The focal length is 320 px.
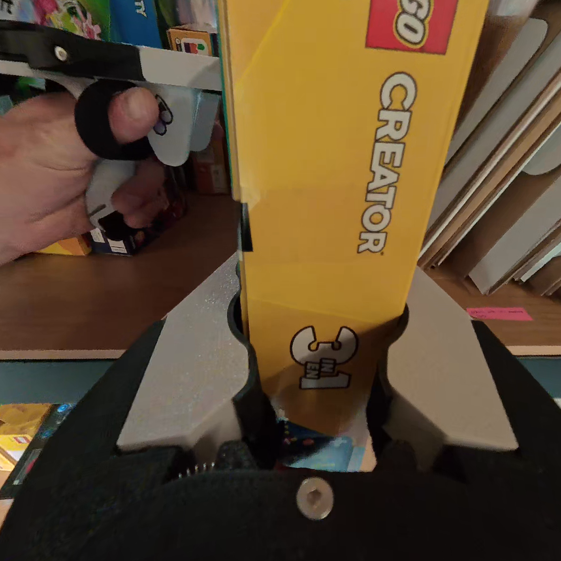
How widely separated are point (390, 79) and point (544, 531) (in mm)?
81

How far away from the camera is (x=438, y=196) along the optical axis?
25.4 centimetres

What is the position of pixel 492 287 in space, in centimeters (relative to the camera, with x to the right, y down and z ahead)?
(18.9, 0.5, 25.9)

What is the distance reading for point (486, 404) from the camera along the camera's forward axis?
0.063 m

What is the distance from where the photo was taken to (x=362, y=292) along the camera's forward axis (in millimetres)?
86

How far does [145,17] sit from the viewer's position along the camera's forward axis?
0.382 m

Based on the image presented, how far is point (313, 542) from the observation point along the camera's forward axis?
45 mm

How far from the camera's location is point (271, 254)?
0.262ft

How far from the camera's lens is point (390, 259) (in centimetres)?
8.0

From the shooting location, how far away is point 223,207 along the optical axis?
447mm

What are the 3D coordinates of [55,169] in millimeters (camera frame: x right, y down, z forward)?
(-132, -67, 210)

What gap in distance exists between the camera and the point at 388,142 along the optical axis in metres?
0.065

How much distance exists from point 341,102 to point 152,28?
1.456 feet

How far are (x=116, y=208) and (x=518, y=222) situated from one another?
0.317 m

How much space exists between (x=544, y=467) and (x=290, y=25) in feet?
0.298

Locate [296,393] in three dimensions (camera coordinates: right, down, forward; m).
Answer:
(0.007, 0.038, 0.108)

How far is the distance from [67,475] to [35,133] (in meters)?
0.199

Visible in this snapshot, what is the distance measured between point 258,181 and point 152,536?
63mm
